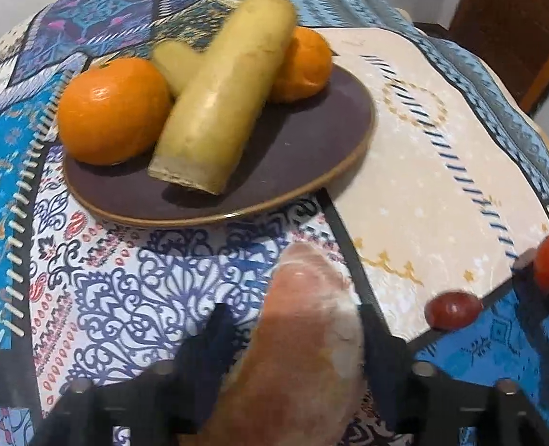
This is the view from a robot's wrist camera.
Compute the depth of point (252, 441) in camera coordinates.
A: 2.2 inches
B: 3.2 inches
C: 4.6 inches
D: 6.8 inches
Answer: B
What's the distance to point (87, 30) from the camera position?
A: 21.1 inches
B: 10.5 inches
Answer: B
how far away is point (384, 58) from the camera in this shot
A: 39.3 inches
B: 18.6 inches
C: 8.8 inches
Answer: C
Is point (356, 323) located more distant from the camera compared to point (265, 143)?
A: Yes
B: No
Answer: B
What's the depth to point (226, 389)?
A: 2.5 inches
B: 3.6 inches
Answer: B
